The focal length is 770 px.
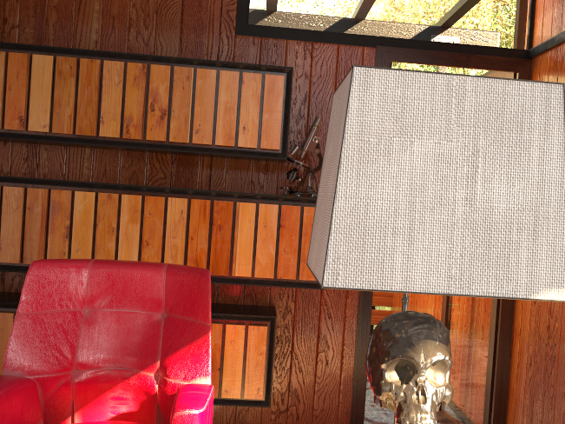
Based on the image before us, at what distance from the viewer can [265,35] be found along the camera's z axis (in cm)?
355

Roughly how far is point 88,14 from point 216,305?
1.42 meters

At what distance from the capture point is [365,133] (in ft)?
3.09

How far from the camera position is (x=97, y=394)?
247 cm

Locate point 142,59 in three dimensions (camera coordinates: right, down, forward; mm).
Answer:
(-575, -631, 3247)

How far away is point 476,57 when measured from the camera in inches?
140

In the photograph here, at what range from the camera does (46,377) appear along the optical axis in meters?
2.34

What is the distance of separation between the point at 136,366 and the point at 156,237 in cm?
87

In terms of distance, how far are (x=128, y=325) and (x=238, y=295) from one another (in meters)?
1.10

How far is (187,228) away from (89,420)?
1.00m

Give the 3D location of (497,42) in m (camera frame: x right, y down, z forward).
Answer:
(1.02, -0.81, 3.60)

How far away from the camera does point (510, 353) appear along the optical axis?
11.8ft

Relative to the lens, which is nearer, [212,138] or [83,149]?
[212,138]

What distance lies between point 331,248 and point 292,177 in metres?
2.42

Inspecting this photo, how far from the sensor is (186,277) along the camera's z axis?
96.2 inches

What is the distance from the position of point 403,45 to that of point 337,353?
1.47 metres

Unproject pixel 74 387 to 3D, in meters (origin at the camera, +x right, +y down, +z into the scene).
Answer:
(-0.64, 0.54, 2.41)

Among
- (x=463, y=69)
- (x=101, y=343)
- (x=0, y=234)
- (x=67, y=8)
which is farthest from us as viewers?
(x=463, y=69)

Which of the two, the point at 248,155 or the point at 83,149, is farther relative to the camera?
the point at 83,149

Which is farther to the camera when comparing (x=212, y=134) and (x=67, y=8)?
(x=67, y=8)

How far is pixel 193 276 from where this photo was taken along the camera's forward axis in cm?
242

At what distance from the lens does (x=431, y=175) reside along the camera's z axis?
3.08ft

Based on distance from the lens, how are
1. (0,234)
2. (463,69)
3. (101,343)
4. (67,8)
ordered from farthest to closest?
(463,69) > (67,8) > (0,234) > (101,343)
